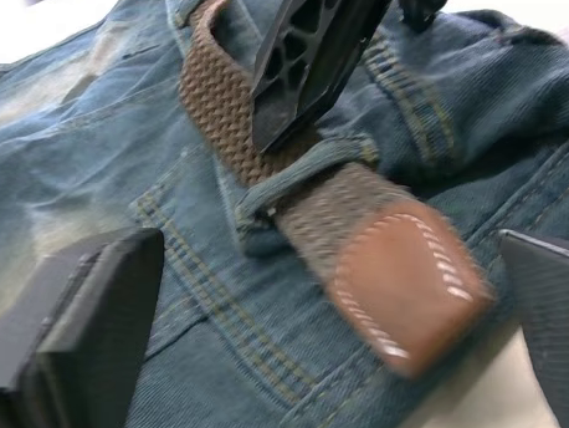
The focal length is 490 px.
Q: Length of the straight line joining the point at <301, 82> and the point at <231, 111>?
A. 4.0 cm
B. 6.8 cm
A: A
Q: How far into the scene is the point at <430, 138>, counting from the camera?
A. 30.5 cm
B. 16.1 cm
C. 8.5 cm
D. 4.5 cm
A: B
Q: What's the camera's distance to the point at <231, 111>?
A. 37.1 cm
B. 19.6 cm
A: B
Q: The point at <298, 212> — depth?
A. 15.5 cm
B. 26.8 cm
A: A
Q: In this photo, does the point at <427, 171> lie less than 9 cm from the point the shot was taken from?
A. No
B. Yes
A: A
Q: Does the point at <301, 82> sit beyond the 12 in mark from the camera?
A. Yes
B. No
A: B
